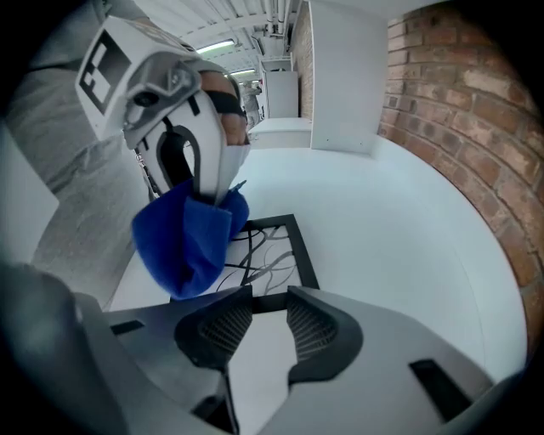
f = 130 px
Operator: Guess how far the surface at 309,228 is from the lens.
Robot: about 0.168 m
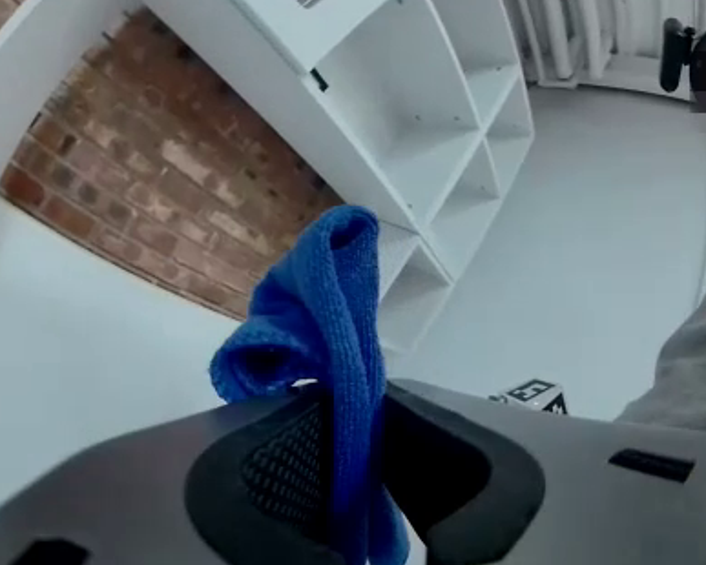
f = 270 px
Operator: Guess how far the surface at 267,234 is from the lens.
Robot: about 0.695 m
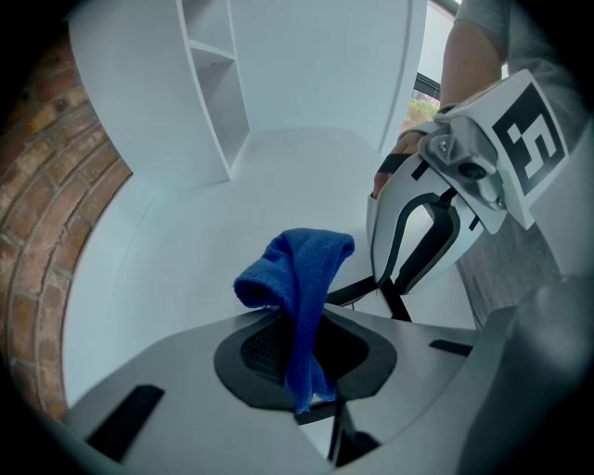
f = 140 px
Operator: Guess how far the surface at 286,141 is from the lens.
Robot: about 0.341 m
